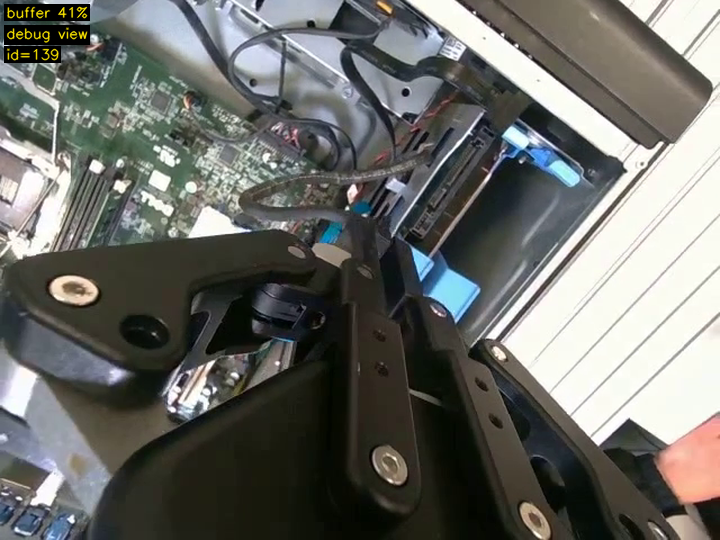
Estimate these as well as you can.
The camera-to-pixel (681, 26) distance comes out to 31.9 centimetres.
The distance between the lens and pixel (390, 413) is 7.6 centimetres.
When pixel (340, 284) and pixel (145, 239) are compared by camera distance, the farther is pixel (145, 239).
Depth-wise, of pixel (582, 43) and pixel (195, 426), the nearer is pixel (195, 426).
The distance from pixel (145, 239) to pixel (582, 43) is 32.7 centimetres.
